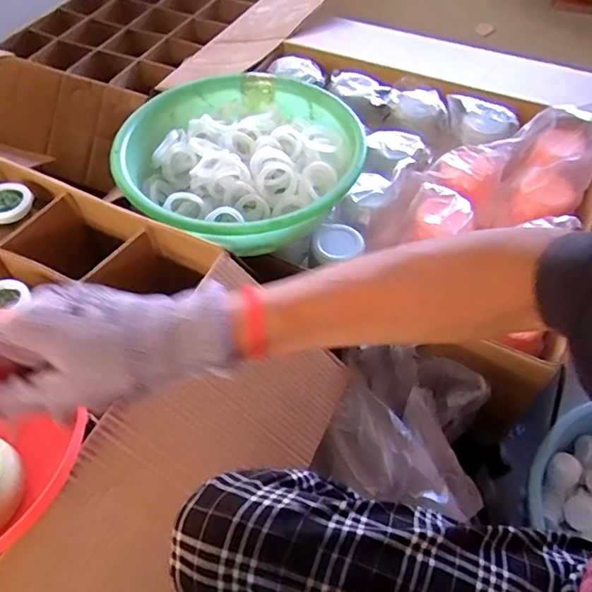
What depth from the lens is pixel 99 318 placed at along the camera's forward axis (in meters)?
0.260

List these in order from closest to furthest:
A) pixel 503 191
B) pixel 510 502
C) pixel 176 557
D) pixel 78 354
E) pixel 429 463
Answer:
1. pixel 78 354
2. pixel 176 557
3. pixel 429 463
4. pixel 510 502
5. pixel 503 191

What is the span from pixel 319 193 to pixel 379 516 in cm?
48.1

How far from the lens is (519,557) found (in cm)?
40.1

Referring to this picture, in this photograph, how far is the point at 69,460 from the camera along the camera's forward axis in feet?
1.402

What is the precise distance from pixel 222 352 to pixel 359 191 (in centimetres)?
62.5

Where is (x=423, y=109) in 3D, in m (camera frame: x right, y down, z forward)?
(0.246, -0.359, 0.980)

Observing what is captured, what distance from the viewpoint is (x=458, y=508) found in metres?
0.599

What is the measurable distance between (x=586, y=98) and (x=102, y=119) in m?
1.134

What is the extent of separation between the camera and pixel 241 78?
0.857 meters

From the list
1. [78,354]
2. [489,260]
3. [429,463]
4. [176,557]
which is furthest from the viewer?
[429,463]

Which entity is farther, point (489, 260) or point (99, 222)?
point (99, 222)

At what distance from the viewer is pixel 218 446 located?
51.5cm

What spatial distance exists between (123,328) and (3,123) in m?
1.203

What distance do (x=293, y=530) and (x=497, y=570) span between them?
0.163m

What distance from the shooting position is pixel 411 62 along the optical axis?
131.7 centimetres

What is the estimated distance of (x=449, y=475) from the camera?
62.4 cm

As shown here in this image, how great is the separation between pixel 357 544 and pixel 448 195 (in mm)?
603

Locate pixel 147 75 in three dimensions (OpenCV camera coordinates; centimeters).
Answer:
(-36.0, -53.4, 122.9)

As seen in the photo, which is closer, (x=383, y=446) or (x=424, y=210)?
(x=383, y=446)

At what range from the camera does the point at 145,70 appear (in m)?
1.223

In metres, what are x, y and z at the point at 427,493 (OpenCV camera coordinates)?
(0.153, 0.230, 0.593)

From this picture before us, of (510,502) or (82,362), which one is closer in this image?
(82,362)
